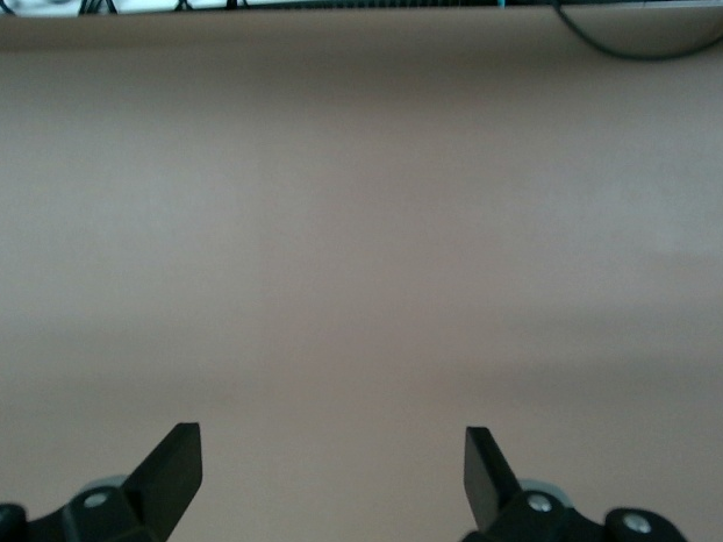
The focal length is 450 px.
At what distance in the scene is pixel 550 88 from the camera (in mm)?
515

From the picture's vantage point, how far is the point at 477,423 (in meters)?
0.542

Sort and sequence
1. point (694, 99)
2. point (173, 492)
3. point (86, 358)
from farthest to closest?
point (86, 358), point (694, 99), point (173, 492)

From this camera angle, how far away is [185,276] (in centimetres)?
54.9

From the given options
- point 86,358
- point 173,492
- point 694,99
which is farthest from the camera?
point 86,358

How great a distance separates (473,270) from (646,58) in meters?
0.312

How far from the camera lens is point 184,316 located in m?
0.552

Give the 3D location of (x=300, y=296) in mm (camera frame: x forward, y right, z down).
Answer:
(543, -73, 30)

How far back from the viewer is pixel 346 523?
1.830 ft

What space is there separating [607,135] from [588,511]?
0.452 meters

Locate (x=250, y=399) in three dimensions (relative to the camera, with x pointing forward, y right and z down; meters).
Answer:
(0.554, -0.137, 0.158)

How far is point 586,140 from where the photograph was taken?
51.6 centimetres

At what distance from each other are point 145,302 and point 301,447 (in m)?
0.262

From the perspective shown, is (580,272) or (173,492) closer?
(173,492)

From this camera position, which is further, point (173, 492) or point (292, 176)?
point (292, 176)

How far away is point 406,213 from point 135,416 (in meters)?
0.422

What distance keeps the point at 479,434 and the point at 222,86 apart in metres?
0.519

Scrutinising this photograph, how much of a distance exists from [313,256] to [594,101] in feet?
1.226

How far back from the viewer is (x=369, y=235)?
53.5 centimetres

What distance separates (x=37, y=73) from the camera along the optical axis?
1.786 feet

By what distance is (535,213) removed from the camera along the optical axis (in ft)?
1.720

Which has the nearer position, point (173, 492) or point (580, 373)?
point (173, 492)

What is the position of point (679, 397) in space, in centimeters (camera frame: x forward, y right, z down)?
(52.8, 38.1, 15.1)
